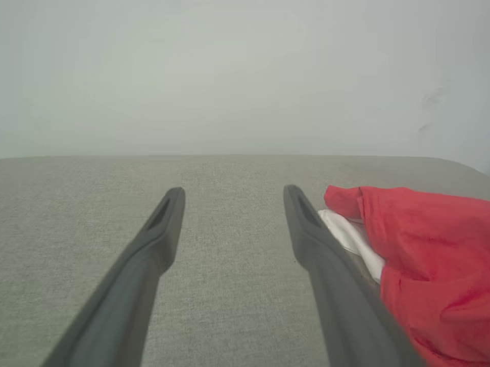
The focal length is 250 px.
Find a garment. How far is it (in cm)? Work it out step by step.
Pixel: (347, 231)
Opposite edges: (331, 210), (382, 269)
Span in the image = √((382 - 331)² + (269 - 210)²) = 78 px
Actual span ≈ 8.2 cm
Depth = focal length · actual span / span in the image = 250 · 8.2 / 78 = 26.3 cm
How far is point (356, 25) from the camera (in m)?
0.573
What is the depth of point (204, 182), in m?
0.368
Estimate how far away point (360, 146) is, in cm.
74.9
